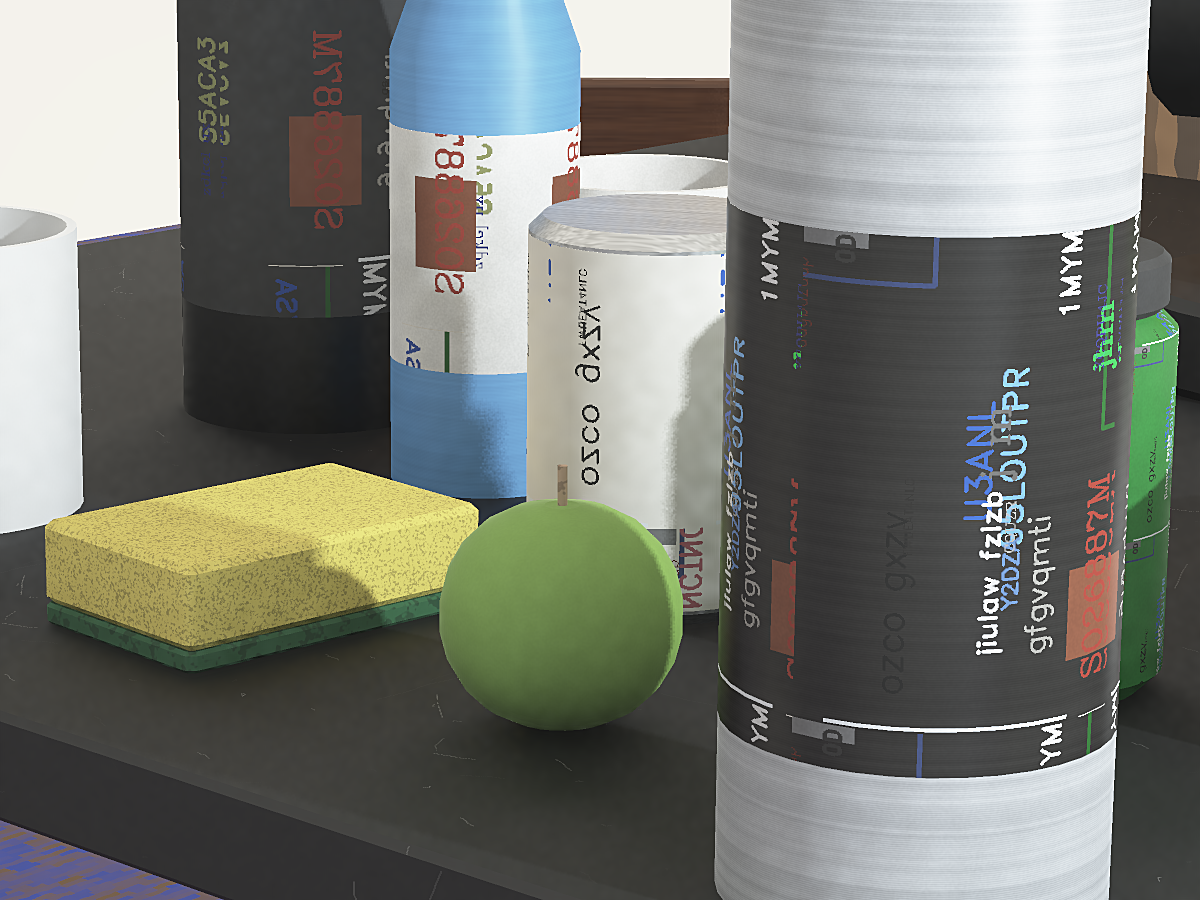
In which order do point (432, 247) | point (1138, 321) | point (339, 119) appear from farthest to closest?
point (339, 119) → point (432, 247) → point (1138, 321)

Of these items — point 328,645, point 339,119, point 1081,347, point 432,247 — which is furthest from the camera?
point 339,119

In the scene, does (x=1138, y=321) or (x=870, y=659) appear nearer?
(x=870, y=659)

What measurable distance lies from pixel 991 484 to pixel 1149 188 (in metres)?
1.003

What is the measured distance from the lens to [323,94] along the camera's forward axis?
119.9cm

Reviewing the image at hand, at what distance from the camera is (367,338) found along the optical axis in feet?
4.016

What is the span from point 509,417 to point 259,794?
0.953ft

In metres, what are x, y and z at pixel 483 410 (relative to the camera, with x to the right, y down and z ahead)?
(-0.036, -0.012, 1.138)

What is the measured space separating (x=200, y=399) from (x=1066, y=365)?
1.784 feet

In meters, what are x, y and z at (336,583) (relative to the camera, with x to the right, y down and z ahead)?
(-0.072, 0.036, 0.989)

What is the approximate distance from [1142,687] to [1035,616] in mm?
209

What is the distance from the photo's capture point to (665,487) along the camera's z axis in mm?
997

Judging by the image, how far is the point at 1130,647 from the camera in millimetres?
937

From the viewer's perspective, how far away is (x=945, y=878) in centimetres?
76.8

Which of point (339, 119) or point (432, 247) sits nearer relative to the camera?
point (432, 247)

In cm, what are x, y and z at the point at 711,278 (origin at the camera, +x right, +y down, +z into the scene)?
(3.0, -4.6, 98.5)

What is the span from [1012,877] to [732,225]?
5.92 inches

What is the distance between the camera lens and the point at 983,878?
0.769m

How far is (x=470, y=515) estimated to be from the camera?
101.9 centimetres

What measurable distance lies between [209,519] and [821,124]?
316 millimetres

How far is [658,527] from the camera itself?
0.999m

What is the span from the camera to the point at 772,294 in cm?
75.6

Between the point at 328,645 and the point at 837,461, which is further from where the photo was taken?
the point at 328,645
